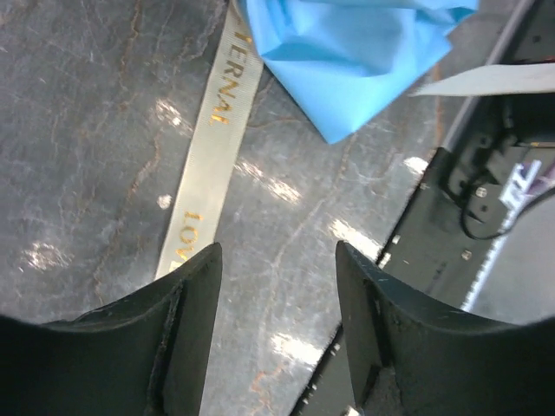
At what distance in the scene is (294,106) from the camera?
0.198 m

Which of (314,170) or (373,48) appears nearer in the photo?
(373,48)

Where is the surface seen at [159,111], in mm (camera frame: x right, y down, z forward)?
(-60, -48, 166)

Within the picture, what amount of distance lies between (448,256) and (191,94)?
0.238 meters

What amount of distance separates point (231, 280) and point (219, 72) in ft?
0.376

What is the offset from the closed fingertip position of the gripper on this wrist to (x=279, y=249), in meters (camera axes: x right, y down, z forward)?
(0.000, 0.006, 0.061)

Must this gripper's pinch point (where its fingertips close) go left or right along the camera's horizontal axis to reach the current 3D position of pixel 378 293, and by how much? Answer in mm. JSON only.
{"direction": "right", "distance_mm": 27}

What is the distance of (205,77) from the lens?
173 mm

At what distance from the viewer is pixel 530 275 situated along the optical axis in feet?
1.170

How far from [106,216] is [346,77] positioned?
13.6 cm

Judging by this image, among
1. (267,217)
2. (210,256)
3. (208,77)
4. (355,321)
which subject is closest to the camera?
(355,321)

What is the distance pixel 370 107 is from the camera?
18.3 centimetres

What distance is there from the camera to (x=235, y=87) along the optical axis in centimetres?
18.0

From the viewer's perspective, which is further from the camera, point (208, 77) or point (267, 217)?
point (267, 217)

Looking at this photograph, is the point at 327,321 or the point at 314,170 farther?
the point at 327,321

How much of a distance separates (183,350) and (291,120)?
0.144 m

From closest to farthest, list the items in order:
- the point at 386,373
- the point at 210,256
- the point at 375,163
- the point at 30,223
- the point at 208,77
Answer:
the point at 386,373 < the point at 210,256 < the point at 30,223 < the point at 208,77 < the point at 375,163

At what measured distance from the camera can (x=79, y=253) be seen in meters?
0.160

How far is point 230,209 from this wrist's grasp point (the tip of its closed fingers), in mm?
53

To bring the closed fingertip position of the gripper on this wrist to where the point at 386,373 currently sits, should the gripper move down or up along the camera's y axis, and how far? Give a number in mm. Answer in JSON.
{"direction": "down", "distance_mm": 18}

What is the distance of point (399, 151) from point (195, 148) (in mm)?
145

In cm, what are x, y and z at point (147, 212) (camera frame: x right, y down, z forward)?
(-6.8, 0.2, 17.1)

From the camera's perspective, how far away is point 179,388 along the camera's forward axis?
8.7 cm

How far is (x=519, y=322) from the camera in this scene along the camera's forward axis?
1.182 ft

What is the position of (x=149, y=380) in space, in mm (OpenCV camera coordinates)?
(-27, 35, 69)

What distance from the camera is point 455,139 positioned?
0.266 m

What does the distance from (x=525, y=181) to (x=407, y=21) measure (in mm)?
248
